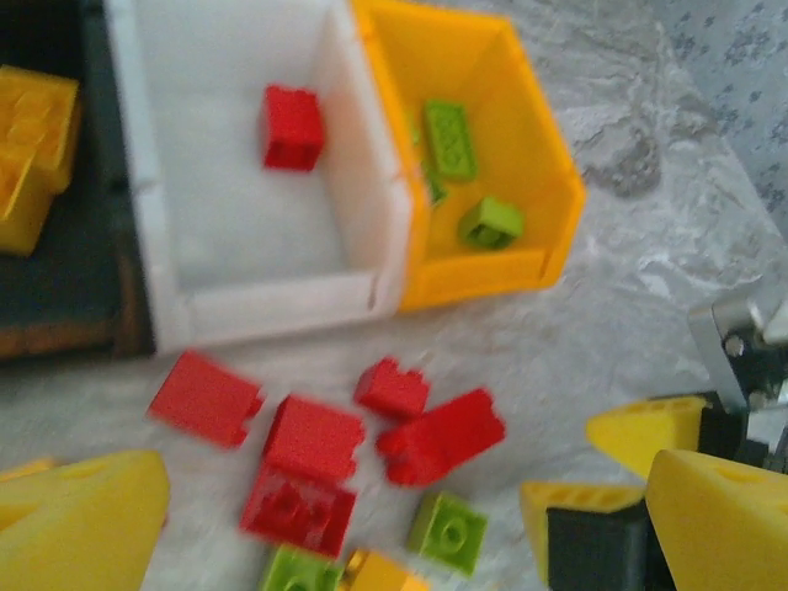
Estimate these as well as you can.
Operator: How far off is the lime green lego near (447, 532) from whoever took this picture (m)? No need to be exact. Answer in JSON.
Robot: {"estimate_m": 0.25}
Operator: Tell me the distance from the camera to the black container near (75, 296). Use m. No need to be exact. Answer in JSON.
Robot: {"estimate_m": 0.24}
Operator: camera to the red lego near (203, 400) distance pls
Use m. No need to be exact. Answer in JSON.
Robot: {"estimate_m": 0.22}
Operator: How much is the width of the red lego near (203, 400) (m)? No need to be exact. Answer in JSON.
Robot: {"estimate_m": 0.04}
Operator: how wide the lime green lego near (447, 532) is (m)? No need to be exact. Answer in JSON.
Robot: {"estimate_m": 0.04}
